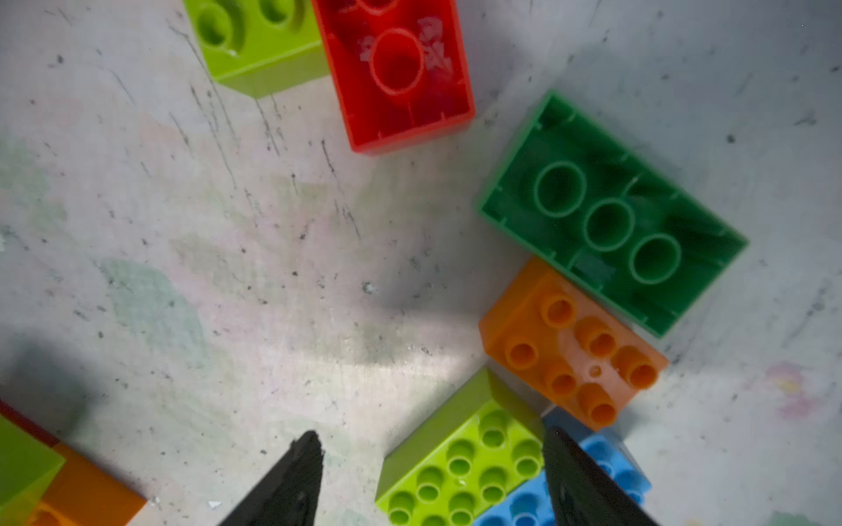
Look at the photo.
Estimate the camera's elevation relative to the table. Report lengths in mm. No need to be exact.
103 millimetres
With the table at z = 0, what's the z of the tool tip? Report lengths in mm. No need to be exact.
26 millimetres
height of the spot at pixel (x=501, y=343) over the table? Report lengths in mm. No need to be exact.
17 millimetres
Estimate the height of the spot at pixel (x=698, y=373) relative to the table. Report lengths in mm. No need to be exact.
0 millimetres
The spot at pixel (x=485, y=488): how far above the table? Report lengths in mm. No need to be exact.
20 millimetres
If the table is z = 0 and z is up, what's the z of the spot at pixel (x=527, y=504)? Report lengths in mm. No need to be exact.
17 millimetres
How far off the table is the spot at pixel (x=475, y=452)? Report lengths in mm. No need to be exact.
16 millimetres
